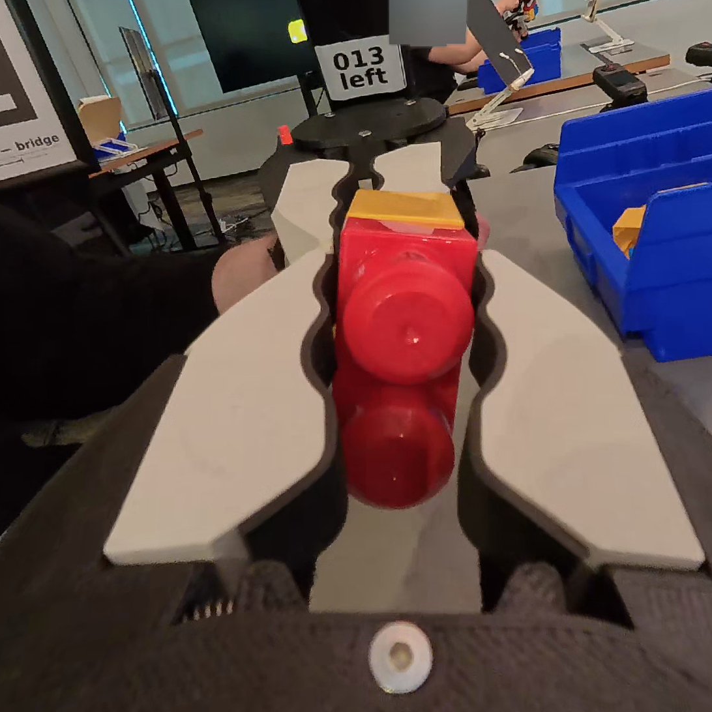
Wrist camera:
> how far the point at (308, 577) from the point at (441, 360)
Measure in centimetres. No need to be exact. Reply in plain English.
Somewhere around 16 centimetres.
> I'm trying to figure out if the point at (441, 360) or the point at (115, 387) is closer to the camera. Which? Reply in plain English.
The point at (441, 360), by the look of it.
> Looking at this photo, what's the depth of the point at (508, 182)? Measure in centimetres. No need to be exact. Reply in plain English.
Maybe 62 centimetres.
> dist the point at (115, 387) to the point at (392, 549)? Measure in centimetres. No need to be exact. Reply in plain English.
25 centimetres
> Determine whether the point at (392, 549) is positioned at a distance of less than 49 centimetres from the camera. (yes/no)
yes
